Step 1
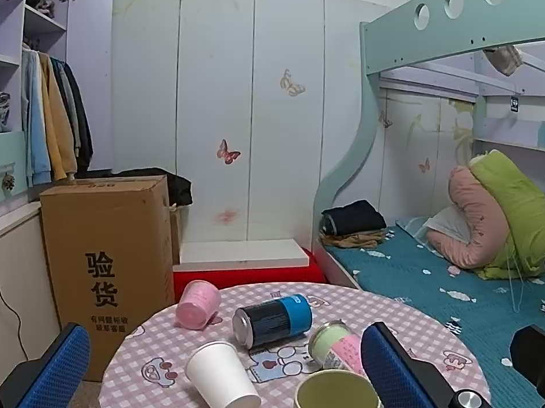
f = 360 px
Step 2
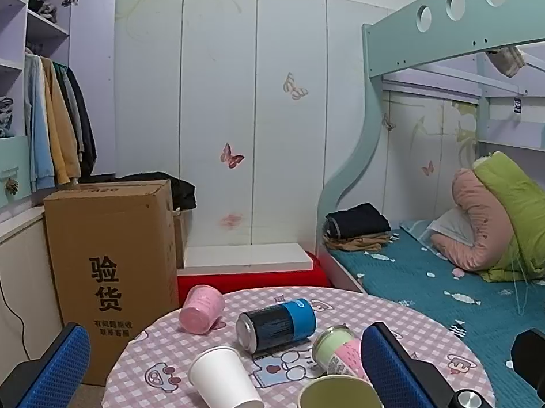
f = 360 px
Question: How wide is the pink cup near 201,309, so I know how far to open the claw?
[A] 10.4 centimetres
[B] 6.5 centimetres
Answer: [B]

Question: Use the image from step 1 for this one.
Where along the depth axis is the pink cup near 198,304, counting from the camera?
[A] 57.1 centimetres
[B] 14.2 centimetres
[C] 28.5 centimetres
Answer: [A]

